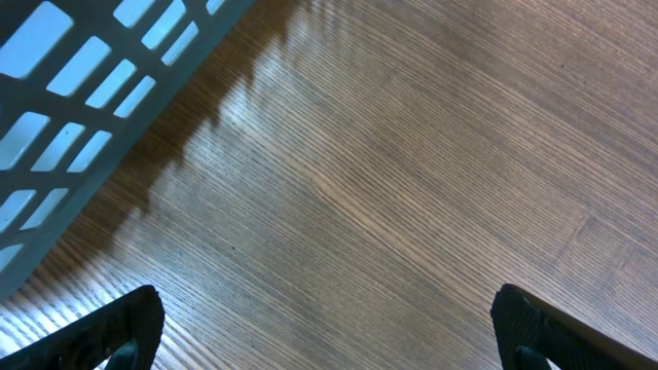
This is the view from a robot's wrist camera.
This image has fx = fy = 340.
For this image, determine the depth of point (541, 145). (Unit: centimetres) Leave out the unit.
22.7
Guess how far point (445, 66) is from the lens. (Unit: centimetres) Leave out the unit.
23.1
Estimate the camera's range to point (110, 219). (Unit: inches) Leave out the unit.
8.7
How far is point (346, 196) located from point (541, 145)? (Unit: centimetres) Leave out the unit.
13.8
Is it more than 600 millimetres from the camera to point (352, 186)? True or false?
false
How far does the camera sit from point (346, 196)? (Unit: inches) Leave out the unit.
8.8
